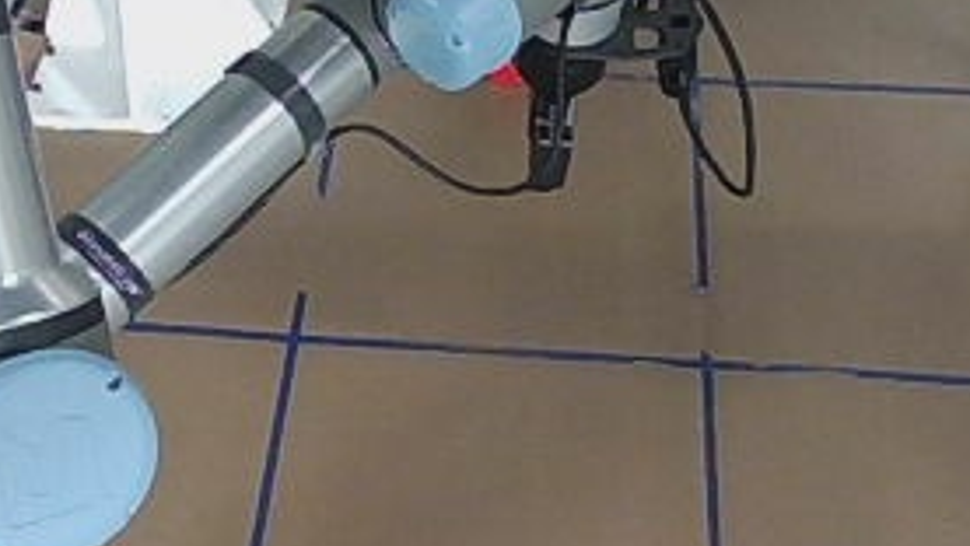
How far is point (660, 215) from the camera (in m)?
1.350
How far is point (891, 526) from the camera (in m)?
1.139
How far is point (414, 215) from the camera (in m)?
1.350
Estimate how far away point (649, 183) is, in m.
1.375
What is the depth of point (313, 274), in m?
1.306
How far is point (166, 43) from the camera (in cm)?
137.0
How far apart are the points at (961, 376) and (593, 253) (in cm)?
37.7
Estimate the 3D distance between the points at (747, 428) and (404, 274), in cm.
37.4
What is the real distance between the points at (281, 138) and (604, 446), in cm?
46.8
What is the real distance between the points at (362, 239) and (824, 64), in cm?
59.2
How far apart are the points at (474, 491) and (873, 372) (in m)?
0.406
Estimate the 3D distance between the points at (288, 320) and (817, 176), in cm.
58.8
